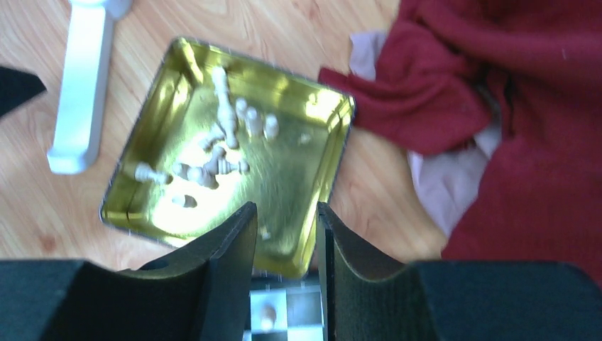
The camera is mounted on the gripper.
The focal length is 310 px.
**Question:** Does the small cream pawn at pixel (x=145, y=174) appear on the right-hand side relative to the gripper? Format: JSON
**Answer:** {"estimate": false}

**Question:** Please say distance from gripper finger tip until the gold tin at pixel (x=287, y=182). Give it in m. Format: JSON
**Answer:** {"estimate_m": 0.155}

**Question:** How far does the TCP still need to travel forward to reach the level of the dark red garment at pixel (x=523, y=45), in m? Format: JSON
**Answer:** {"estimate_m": 0.102}

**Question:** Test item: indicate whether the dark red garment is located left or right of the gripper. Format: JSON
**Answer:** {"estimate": "right"}

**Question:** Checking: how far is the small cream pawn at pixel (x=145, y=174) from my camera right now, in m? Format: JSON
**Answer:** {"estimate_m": 0.274}

